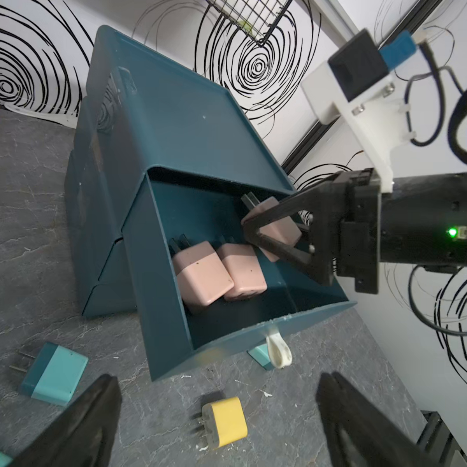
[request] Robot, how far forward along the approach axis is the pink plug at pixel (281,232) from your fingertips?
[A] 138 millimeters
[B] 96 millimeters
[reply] A
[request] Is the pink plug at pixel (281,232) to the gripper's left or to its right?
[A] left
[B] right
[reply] B
